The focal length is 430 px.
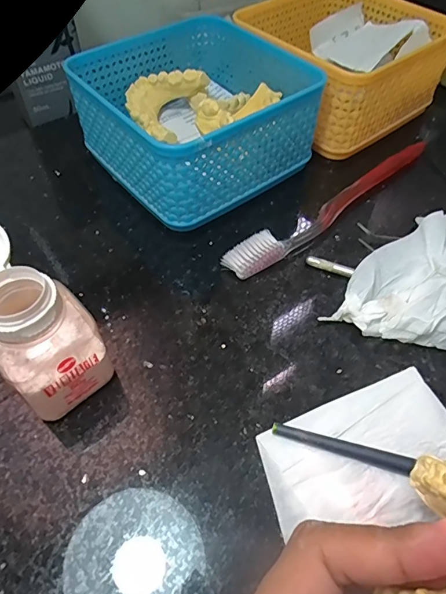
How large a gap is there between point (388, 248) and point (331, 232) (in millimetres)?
43

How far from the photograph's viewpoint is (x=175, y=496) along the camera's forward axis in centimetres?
18.2

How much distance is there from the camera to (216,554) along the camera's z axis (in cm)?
17.0

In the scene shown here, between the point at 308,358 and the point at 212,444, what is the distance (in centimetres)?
6.6

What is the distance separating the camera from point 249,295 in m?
0.24

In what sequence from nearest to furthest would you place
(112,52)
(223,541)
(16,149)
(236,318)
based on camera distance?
(223,541), (236,318), (112,52), (16,149)

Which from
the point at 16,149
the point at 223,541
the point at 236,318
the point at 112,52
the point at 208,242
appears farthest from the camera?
the point at 16,149

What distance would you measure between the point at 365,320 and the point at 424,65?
0.21 metres

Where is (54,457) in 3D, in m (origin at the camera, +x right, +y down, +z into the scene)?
(-0.075, 0.072, 0.191)

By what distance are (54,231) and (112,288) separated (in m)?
0.06

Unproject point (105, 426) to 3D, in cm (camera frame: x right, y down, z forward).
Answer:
(-5.5, 6.1, 20.0)

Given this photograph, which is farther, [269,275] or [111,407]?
[269,275]

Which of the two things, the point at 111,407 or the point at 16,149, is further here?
the point at 16,149

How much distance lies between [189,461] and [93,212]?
176mm

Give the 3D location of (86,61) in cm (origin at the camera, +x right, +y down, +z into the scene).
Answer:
(-9.2, -15.9, 28.9)

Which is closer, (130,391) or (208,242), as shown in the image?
(130,391)

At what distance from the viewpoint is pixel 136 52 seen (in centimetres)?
30.7

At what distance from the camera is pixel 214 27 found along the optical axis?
1.052 feet

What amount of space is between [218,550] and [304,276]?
150 mm

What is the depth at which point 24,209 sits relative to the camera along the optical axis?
285mm

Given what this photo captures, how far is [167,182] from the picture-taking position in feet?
0.80

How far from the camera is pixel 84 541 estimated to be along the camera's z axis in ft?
0.56

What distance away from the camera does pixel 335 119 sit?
0.30 metres
